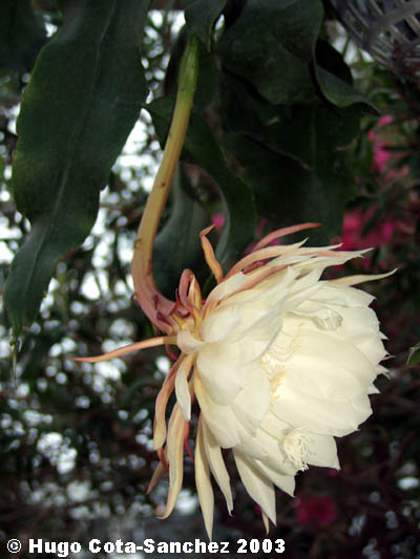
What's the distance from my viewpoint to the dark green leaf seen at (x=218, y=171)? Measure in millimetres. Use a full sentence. Relative to the camera, the dark green leaf seen at (x=218, y=171) sits at a depth of 441 mm.
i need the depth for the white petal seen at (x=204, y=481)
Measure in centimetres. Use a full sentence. Relative to the camera, the white petal seen at (x=204, y=481) sits at a depth of 39.8 cm.
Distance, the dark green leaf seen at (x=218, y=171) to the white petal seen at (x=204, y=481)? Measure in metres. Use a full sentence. The distance from the dark green leaf seen at (x=218, y=171) to the white petal seen at (x=204, y=481) is 0.157 m.
